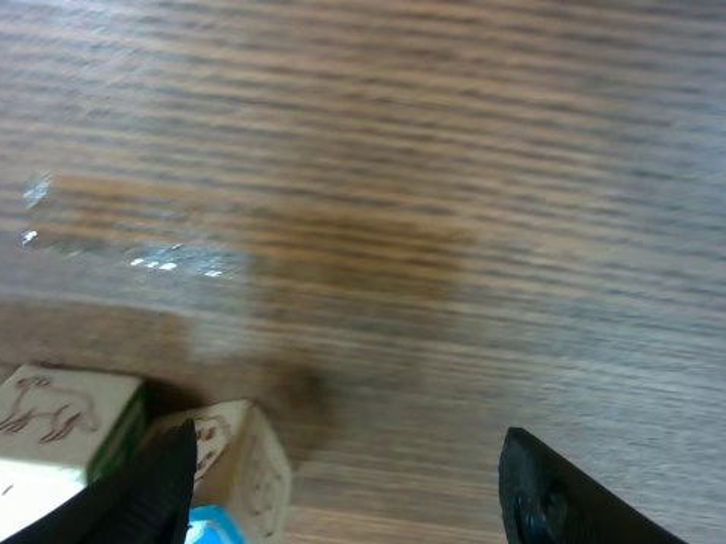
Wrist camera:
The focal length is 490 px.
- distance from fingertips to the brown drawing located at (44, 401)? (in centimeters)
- Around 7cm, I'd say.
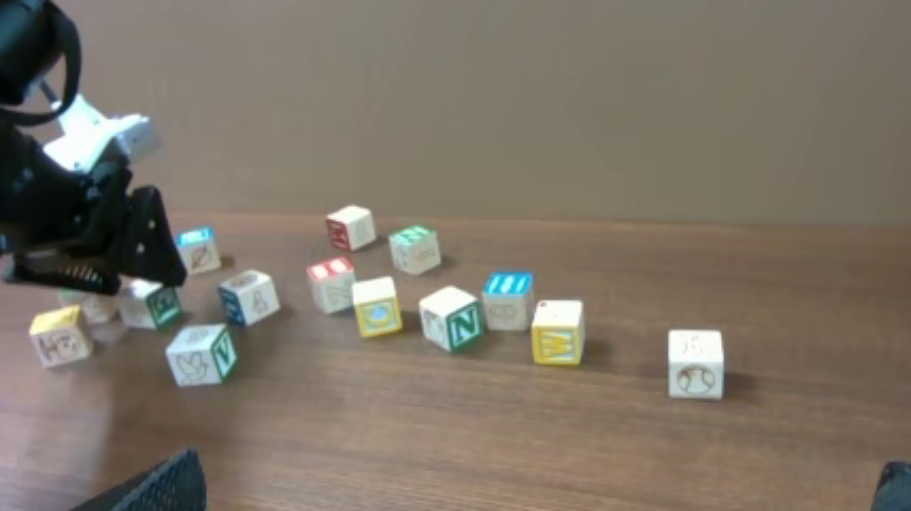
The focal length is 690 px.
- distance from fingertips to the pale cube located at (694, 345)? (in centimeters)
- Around 32cm, I'd say.
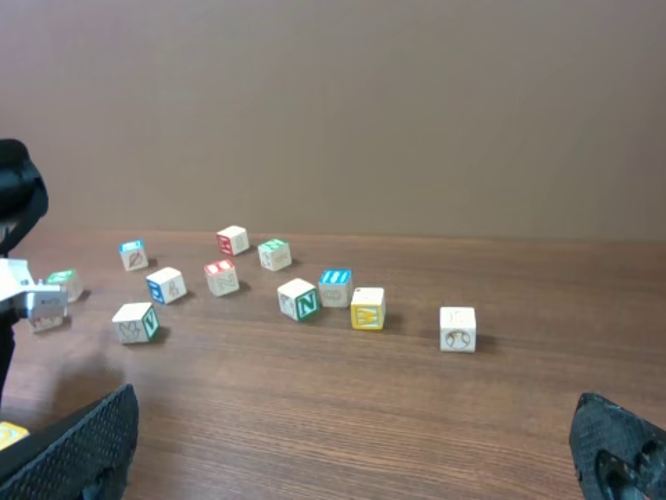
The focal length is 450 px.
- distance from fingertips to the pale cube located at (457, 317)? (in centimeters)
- Around 32cm, I'd say.
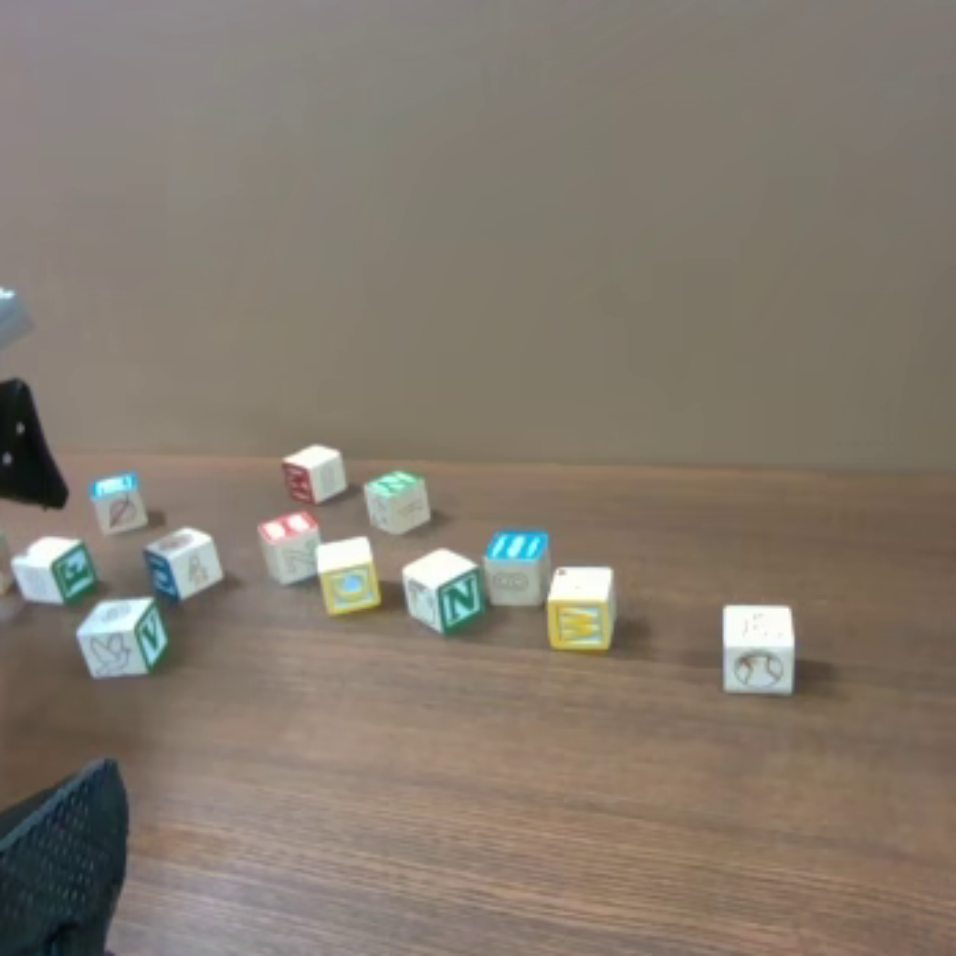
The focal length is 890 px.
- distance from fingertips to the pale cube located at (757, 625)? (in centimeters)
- Around 32cm, I'd say.
